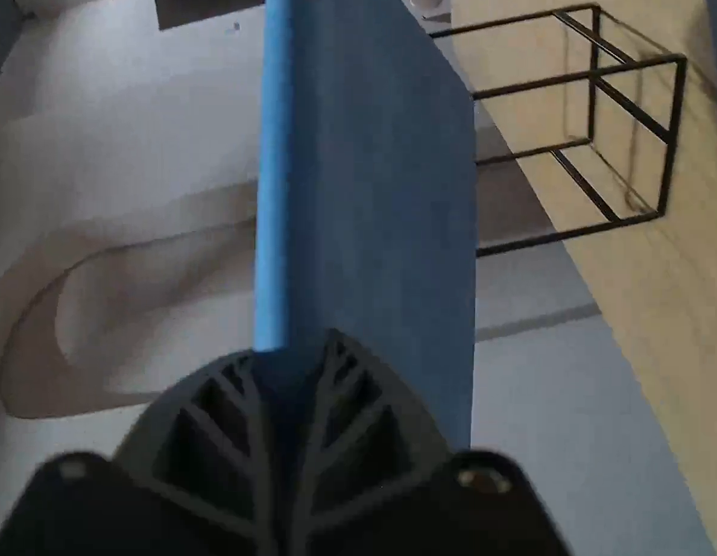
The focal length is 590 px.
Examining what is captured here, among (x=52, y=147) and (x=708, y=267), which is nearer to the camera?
(x=708, y=267)

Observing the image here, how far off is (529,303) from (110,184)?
1.53 m

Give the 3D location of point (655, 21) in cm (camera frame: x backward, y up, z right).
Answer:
(-34.7, 15.5, 18.8)

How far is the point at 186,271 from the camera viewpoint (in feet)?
6.70

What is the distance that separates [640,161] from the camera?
416mm

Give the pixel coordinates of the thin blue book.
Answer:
(360,127)

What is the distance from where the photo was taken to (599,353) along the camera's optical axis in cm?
142.6

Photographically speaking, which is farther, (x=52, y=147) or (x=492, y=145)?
(x=52, y=147)

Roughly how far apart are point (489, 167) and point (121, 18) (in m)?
2.93

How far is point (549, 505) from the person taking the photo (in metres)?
1.24

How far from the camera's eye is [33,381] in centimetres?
182.5

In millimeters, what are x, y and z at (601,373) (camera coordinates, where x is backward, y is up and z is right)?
(-1394, -225, 559)

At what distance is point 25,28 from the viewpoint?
3.87m

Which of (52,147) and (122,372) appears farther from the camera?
(52,147)

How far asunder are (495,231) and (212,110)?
1238 mm

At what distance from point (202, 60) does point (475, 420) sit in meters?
2.57

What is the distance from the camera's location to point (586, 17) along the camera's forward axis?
0.43 m

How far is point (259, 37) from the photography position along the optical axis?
3156 millimetres

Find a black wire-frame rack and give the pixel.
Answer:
[578,110]
